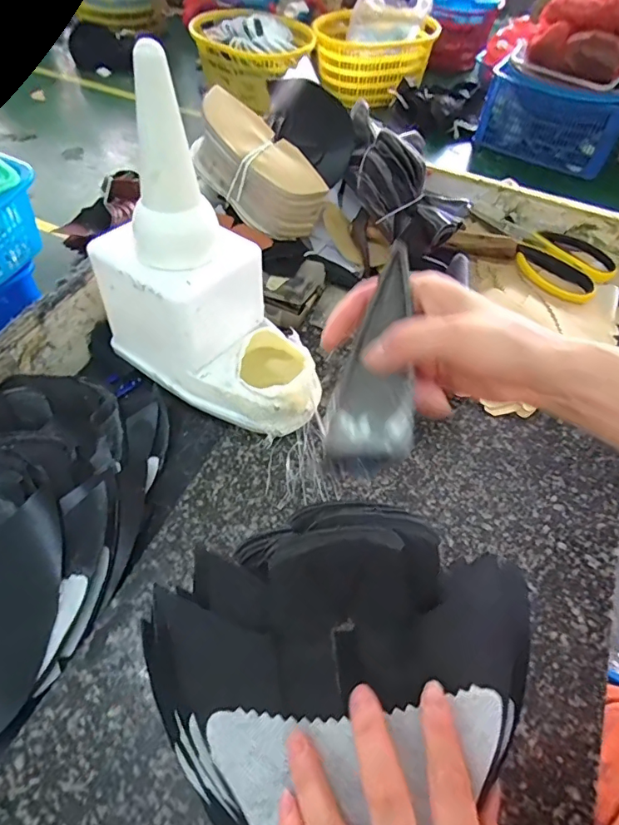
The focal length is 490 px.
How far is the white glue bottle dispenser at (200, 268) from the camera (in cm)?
39.1
